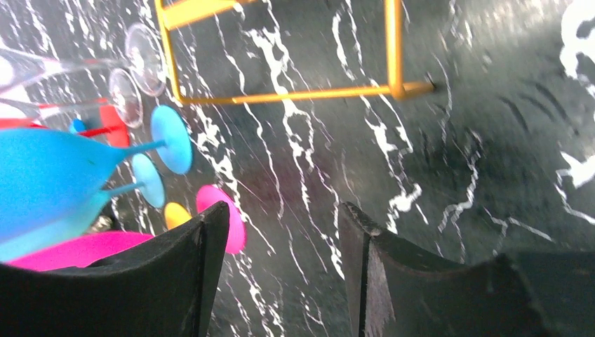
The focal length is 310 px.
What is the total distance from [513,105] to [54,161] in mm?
290

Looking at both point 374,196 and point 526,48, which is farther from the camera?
point 374,196

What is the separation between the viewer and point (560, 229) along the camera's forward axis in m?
0.134

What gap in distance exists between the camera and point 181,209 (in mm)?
361

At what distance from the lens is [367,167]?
0.186 meters

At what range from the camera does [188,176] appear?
32.7cm

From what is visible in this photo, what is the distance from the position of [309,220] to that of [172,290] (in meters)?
0.158

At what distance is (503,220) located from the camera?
0.147 metres

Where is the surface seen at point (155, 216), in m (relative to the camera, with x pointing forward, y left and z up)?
(0.421, 0.198, -0.062)

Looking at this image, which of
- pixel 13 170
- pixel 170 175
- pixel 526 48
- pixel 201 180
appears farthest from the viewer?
pixel 170 175

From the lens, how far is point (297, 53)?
7.51 inches

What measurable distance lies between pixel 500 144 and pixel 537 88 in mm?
27

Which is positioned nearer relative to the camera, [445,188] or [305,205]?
[445,188]

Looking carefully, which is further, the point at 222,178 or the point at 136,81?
the point at 136,81

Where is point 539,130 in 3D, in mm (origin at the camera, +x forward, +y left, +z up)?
(127, -102, 18)

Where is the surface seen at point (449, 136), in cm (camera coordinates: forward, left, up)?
(15.1, -7.5, 1.7)

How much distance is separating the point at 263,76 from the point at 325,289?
0.172m

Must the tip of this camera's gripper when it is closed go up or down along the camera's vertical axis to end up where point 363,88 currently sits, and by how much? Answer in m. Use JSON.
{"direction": "up", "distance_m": 0.064}

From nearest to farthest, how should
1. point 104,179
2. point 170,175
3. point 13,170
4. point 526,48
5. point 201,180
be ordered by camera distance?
point 526,48 → point 13,170 → point 104,179 → point 201,180 → point 170,175

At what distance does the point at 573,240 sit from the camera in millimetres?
132

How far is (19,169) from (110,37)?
199 mm

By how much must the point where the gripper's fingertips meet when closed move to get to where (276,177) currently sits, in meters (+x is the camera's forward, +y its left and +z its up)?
(0.090, 0.009, 0.013)

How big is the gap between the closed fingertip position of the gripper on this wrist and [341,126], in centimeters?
6.9

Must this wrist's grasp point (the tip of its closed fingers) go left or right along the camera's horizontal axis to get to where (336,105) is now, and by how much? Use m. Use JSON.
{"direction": "right", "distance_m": 0.031}

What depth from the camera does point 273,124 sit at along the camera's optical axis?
22.3 cm

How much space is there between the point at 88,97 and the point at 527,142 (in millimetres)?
512

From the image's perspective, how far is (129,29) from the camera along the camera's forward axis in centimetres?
30.7
